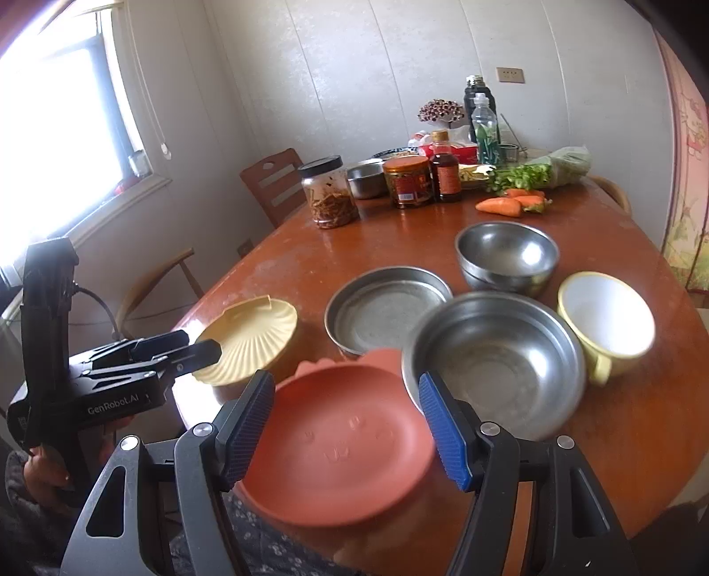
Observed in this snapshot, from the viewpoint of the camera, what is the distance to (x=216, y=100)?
1.036 m

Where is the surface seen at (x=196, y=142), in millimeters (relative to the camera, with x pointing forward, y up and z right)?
(1003, 779, -741)

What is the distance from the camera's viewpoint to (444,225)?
446 millimetres

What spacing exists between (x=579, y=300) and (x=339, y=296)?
0.274 m

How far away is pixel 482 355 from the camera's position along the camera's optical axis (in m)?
0.228

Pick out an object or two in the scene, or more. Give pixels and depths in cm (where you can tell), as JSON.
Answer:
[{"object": "deep steel bowl", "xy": [505, 257], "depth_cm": 27.9}, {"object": "flat steel pan", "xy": [381, 310], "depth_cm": 31.6}, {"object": "wide steel bowl", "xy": [492, 359], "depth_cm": 22.1}, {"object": "orange bowl", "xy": [337, 448], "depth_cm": 19.7}, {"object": "yellow cup", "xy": [607, 315]}]

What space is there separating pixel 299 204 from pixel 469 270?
4.210ft

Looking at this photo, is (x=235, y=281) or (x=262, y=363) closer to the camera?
(x=262, y=363)

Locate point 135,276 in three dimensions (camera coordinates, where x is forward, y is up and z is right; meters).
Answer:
(0.840, 0.108, -0.846)

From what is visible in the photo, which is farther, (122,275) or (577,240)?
(122,275)

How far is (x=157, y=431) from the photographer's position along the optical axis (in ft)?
3.031

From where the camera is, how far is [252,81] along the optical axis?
107.0cm

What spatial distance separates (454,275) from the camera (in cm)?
33.5

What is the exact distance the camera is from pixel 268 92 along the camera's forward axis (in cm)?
110.7

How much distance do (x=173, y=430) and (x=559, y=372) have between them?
1.426 meters

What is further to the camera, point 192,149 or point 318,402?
point 192,149

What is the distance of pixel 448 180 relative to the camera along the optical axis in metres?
0.488

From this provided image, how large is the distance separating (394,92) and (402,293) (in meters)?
1.150
